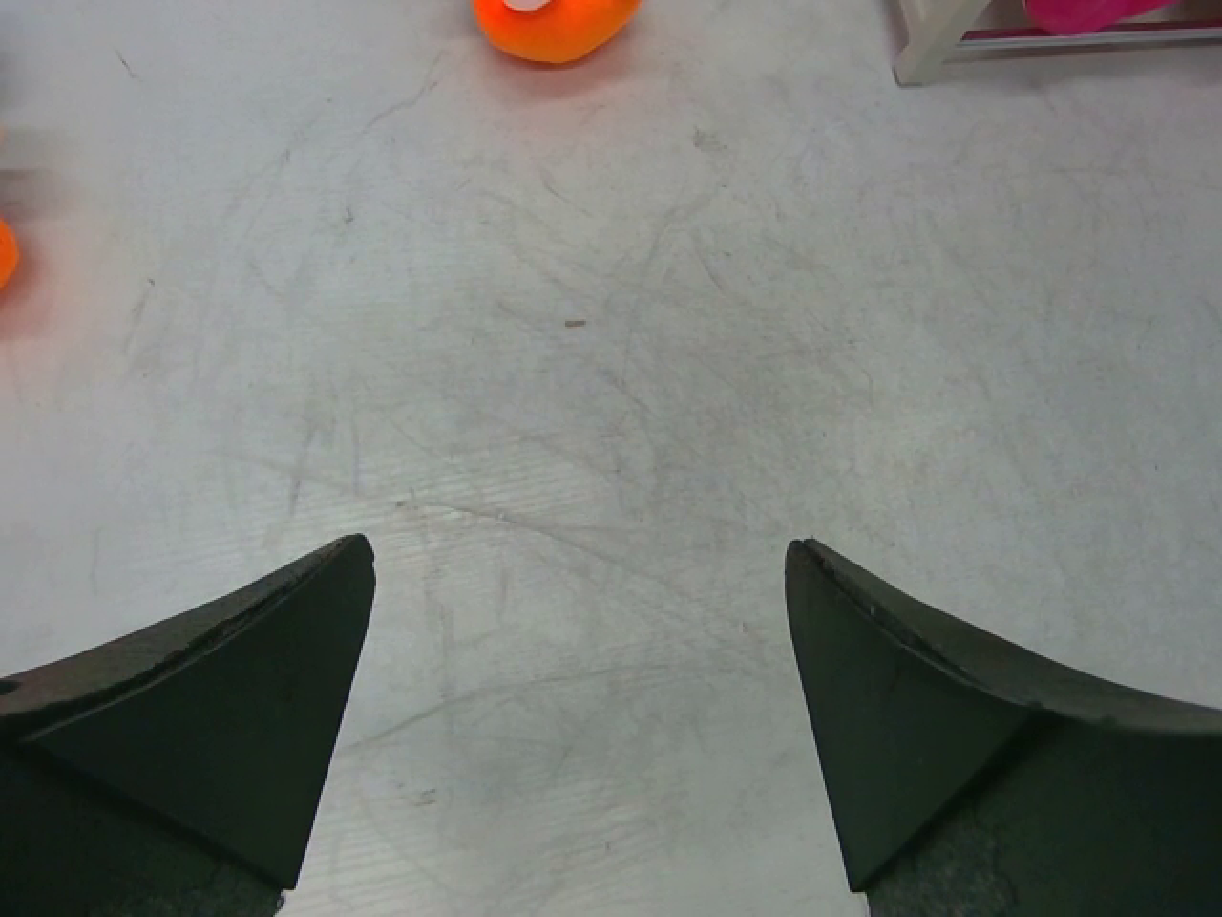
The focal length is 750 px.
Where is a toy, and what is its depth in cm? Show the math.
Position in the image: (531, 29)
Edges: (484, 32), (619, 32)
Span in the image = 619 - 484 = 135 px
Actual span ≈ 6.7 cm
Distance = focal length * actual span / span in the image = 750 * 6.7 / 135 = 37.2 cm
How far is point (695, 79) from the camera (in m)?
0.412
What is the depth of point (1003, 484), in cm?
39.4
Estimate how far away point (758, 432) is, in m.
0.380
